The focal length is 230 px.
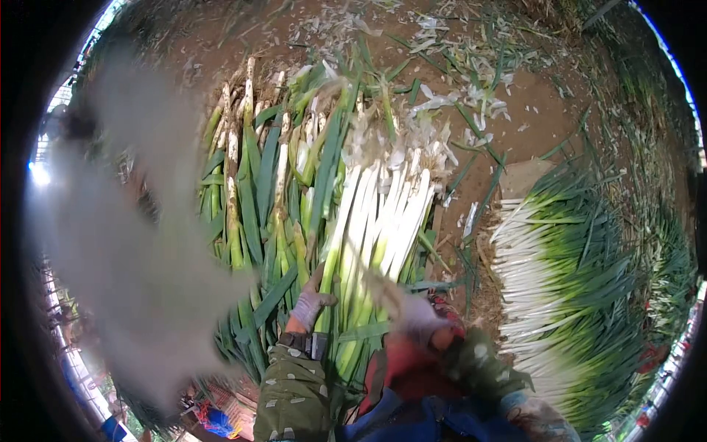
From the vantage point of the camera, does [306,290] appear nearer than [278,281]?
Yes

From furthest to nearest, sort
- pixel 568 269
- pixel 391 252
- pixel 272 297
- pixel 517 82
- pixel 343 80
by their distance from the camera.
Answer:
pixel 517 82, pixel 568 269, pixel 343 80, pixel 391 252, pixel 272 297

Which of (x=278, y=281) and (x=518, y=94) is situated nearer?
(x=278, y=281)

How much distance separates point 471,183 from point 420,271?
0.604m

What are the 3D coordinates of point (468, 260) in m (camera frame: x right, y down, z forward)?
(0.517, 0.184, 1.095)

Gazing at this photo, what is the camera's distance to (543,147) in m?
1.050

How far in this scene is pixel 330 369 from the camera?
0.444 metres

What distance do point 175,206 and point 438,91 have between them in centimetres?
128.4

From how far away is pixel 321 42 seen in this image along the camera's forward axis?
99.9 centimetres

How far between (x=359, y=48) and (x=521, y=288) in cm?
156.6

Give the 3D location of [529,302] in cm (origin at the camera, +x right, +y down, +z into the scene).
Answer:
(79.2, 38.5, 86.7)

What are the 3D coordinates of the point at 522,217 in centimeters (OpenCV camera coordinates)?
(82.7, -3.8, 102.2)

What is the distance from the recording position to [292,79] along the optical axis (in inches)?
22.59

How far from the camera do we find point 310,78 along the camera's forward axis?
1.999 feet

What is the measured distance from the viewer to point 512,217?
1.032m

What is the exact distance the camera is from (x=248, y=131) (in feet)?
1.601

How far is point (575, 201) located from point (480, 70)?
3.242ft

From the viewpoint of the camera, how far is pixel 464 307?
3.668ft

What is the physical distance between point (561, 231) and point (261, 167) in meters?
1.407

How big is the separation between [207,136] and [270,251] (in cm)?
37.0

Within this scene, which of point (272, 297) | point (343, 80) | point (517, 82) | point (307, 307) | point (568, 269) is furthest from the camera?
point (517, 82)

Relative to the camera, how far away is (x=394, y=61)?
3.303 feet

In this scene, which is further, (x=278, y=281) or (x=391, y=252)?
(x=391, y=252)
